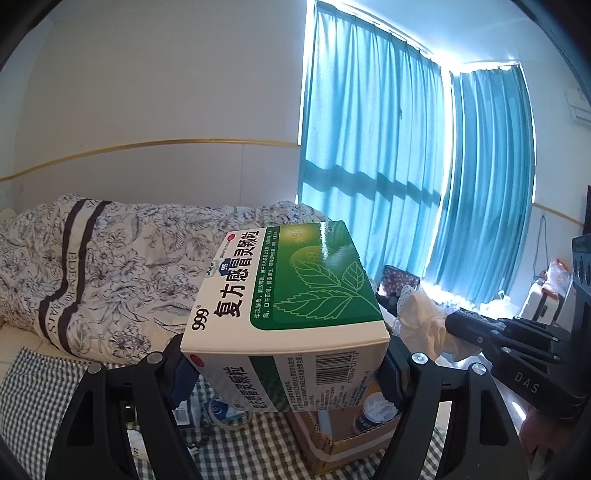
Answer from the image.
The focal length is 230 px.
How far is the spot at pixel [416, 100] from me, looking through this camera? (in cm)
about 137.5 centimetres
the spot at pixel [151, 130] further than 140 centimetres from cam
nope
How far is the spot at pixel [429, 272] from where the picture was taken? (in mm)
about 2057 millimetres
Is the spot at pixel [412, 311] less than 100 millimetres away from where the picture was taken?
nope
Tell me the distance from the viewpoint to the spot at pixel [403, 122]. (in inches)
about 56.0 inches
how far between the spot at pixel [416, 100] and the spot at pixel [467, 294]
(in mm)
about 1826 millimetres
